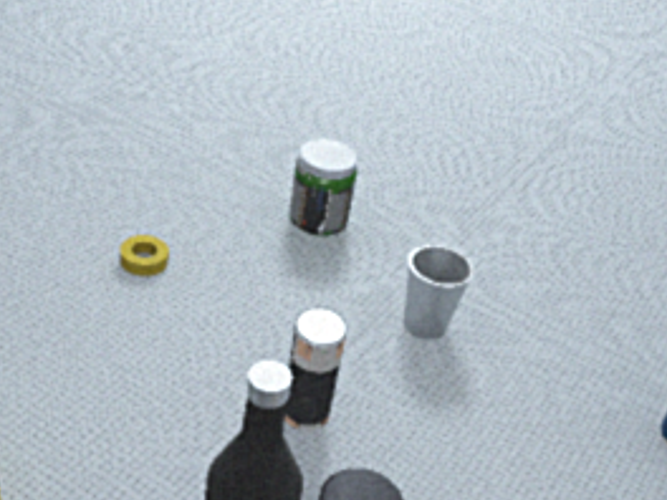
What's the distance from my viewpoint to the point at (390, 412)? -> 1091 mm
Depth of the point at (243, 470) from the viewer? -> 719 mm
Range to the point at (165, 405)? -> 1053 mm
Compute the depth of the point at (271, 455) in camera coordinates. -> 717 mm
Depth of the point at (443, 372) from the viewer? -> 1156 mm
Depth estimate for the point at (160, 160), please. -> 1424 mm
